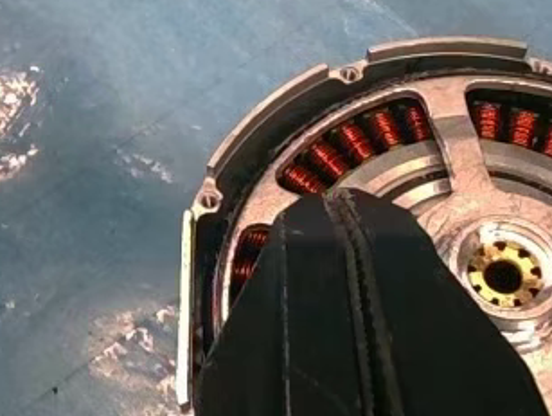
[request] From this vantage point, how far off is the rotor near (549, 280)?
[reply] 10.1 cm
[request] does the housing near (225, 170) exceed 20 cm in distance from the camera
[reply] no
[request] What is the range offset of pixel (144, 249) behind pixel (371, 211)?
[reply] 5.3 cm
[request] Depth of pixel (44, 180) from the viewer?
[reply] 15.0 cm
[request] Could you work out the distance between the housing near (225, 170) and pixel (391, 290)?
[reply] 4.4 cm
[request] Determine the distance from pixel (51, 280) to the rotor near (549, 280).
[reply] 9.1 cm
